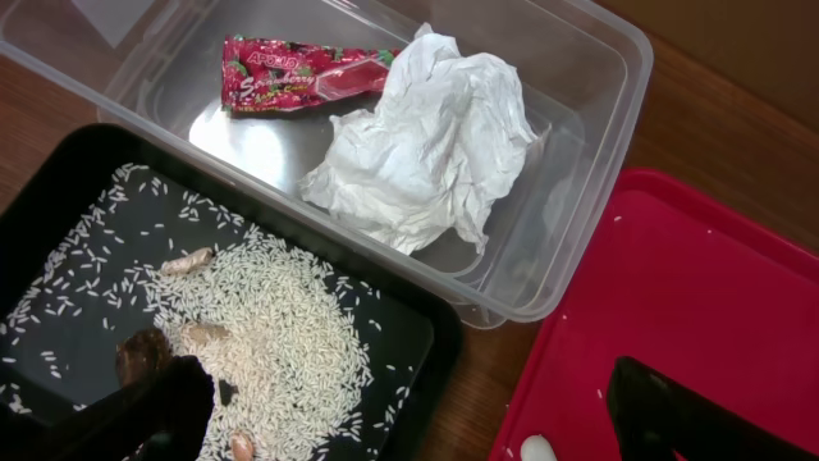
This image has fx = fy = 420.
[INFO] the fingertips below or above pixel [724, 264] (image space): below
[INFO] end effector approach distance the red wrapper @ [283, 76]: 25.1 centimeters
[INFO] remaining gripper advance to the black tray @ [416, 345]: 15.2 centimeters
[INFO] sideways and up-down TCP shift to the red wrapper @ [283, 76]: left: 9.2 centimeters, then up: 4.1 centimeters
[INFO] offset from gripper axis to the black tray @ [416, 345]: right: 0.5 centimeters, then down: 12.4 centimeters
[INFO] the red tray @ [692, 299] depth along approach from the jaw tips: 19.4 centimeters
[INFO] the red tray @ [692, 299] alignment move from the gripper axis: right: 22.0 centimeters, then down: 11.5 centimeters
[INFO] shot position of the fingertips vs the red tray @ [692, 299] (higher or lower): lower
